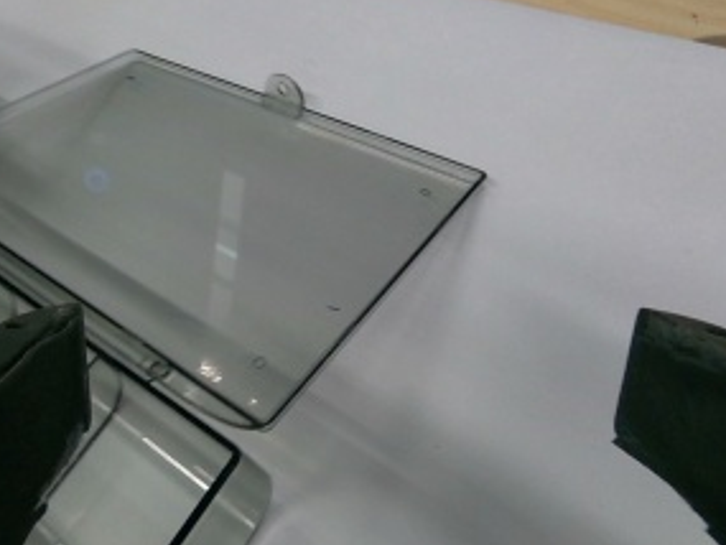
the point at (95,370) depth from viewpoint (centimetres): 18
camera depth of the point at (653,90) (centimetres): 22
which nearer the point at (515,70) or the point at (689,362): point at (689,362)
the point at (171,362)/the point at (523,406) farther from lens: point at (523,406)
